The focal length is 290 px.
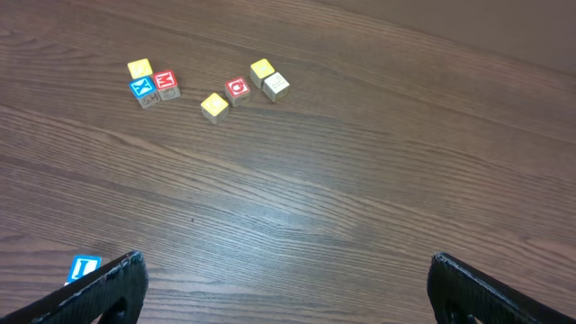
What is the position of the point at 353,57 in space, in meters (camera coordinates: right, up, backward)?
(0.125, 0.192, -0.538)

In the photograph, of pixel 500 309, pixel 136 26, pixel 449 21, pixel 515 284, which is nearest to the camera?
pixel 500 309

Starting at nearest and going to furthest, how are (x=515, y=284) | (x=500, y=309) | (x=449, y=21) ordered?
(x=500, y=309)
(x=515, y=284)
(x=449, y=21)

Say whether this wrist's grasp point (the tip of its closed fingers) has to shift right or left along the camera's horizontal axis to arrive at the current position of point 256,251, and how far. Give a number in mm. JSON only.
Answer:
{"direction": "left", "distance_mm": 40}

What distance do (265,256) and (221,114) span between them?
0.708ft

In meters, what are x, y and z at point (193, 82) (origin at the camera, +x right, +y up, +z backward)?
(-0.151, 0.128, -0.476)

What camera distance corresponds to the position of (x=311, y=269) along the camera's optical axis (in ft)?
1.308

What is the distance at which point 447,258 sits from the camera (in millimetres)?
85

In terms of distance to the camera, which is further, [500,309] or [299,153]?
[299,153]

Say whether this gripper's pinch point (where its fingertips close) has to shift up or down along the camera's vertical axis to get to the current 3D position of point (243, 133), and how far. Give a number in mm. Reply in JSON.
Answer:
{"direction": "up", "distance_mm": 77}

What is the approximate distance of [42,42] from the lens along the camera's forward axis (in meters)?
0.465

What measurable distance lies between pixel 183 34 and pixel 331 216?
39.7 centimetres

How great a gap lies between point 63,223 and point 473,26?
32.00 inches

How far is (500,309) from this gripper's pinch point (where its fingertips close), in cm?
5.7

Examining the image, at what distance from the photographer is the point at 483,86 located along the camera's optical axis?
0.554 metres

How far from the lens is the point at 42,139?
41.2 cm

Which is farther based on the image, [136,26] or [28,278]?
[136,26]

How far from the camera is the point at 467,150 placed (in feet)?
1.636

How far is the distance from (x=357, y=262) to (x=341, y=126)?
0.698 feet

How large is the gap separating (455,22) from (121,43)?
25.54 inches

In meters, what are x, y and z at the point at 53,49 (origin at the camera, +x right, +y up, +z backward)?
(-0.372, 0.180, -0.464)

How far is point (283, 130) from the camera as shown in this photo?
0.467m

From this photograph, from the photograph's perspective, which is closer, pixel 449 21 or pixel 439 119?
pixel 439 119

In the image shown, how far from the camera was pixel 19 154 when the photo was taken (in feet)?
1.313

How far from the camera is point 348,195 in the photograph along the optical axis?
0.443 m

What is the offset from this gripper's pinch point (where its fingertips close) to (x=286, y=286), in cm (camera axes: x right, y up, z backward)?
(0.2, -13.2, -29.2)

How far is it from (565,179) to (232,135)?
578 mm
